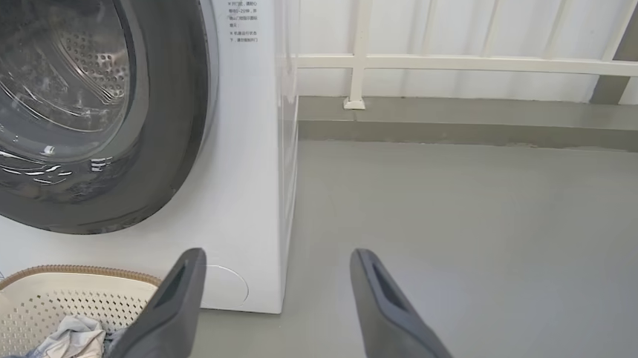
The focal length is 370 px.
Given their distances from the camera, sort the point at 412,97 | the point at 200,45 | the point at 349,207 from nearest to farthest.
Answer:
1. the point at 200,45
2. the point at 349,207
3. the point at 412,97

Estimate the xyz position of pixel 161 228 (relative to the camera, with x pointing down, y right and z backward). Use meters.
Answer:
(0.070, -0.222, -0.490)

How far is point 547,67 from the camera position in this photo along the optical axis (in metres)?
1.202

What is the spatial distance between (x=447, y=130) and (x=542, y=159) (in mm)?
273

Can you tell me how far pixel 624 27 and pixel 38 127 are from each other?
155.2 cm

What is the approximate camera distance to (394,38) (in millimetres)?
1223

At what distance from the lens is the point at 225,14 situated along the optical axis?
13.73 inches

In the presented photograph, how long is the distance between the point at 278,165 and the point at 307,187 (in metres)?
0.532

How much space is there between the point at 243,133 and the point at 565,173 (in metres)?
1.009

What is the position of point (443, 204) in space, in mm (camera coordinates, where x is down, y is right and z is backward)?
(64, 295, -935)

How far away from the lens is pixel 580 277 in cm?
73.6

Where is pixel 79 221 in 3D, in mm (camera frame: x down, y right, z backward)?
(55, -311, -435)

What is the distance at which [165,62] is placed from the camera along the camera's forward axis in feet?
1.071

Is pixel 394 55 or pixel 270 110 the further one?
pixel 394 55

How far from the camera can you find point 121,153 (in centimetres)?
39.8

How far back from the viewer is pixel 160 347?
0.219 feet

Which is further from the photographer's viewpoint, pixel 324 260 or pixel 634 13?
pixel 634 13

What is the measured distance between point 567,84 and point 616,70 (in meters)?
0.160

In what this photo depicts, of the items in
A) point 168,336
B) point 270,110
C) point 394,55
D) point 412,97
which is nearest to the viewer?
point 168,336

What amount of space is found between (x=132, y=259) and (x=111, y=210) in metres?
0.136

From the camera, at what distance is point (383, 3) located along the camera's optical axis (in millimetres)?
1171

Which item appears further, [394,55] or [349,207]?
[394,55]

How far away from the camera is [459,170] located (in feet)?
3.565
